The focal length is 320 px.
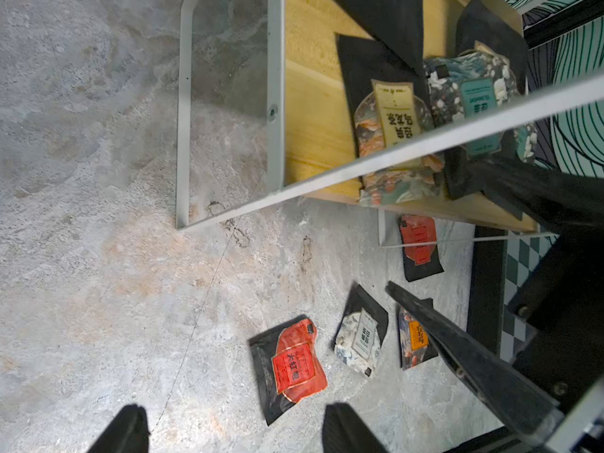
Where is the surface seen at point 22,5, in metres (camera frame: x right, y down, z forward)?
(-0.211, -0.158, 0.210)

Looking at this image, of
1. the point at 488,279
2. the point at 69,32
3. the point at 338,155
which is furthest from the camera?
the point at 488,279

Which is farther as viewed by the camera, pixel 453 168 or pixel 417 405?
pixel 417 405

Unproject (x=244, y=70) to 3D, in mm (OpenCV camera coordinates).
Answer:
(-64, -155, 342)

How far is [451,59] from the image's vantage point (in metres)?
0.250

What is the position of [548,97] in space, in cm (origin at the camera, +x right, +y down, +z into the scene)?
(5.0, -2.5, 8.1)

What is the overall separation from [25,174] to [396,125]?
255 millimetres

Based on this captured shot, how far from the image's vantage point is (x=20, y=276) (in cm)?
19.3

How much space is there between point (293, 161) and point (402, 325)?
36.9 cm

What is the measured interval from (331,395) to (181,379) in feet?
0.609

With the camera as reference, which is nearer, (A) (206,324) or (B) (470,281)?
(A) (206,324)

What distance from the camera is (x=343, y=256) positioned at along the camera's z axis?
1.348ft

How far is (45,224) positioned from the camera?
206 millimetres

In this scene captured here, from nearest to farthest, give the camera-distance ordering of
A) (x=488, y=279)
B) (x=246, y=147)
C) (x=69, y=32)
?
(x=69, y=32)
(x=246, y=147)
(x=488, y=279)

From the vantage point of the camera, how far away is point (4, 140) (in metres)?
0.194

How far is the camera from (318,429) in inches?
14.10

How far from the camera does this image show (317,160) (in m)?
0.167

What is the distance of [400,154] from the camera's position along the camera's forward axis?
10.8cm

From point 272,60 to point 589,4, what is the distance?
0.845m

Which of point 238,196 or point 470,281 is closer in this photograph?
point 238,196

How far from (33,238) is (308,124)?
20.8 centimetres

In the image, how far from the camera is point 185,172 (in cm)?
28.4

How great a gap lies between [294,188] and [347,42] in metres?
0.095
